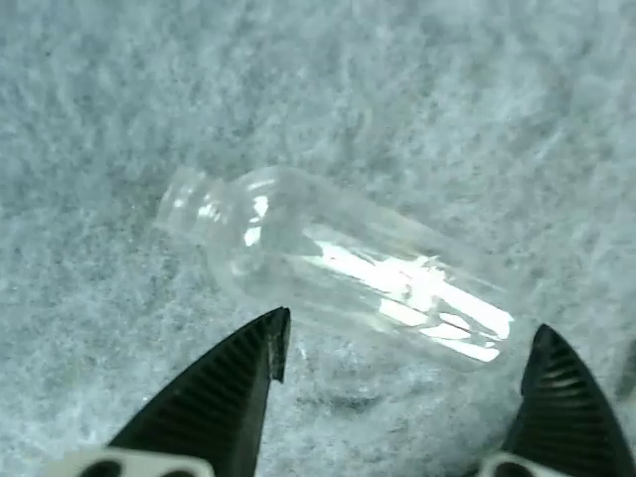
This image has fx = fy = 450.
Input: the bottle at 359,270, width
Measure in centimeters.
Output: 5
